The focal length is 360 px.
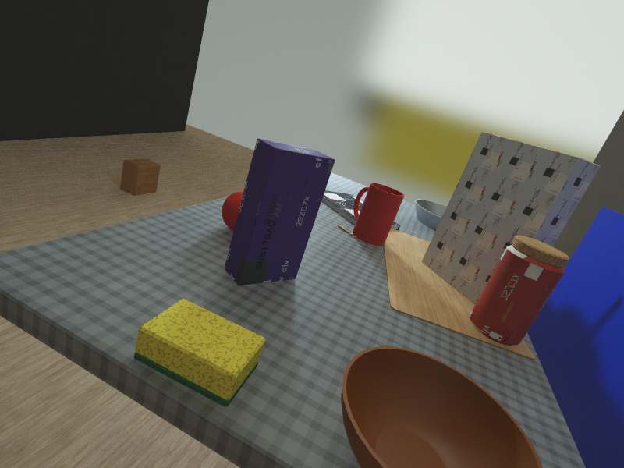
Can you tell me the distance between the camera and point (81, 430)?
1000mm

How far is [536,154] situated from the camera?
54.6 centimetres

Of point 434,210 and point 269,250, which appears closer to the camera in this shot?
point 269,250

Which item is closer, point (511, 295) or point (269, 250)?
point (269, 250)

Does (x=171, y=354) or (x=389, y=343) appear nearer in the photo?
(x=171, y=354)

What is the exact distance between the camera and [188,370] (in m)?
0.276

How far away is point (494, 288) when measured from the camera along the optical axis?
50.2 cm

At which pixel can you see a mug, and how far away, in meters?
(376, 213), 0.708 meters

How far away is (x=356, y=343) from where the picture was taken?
40.4 centimetres

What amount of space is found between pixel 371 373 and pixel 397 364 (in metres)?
0.028

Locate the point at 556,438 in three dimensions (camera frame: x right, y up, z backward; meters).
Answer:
(0.243, -0.204, -0.361)

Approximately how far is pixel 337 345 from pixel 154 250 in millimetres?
253

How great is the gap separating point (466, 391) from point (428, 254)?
0.420 m

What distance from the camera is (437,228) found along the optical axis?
69.8 centimetres

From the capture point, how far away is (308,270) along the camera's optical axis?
1.762 ft

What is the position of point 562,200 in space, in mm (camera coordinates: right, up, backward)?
(361, 48, -522)

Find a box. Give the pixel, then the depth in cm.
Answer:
(277, 212), 42.2 cm

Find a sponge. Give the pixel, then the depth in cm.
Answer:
(200, 350), 27.7 cm

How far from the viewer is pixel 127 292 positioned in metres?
0.363

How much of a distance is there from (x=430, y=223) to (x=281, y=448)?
0.860 metres
